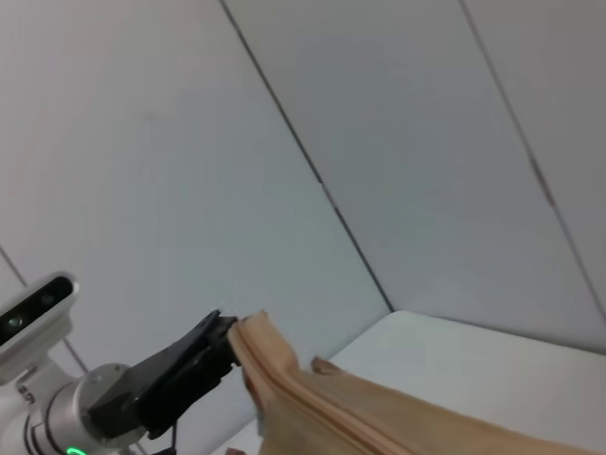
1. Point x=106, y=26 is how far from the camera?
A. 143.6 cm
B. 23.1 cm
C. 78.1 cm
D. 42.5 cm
C.
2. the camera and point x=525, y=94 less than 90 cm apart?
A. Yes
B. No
A.
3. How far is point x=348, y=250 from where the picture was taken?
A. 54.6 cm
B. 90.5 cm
B.
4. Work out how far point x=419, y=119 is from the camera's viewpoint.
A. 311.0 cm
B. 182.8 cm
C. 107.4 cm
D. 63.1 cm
D.
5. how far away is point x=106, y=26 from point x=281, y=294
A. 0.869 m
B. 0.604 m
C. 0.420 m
C.
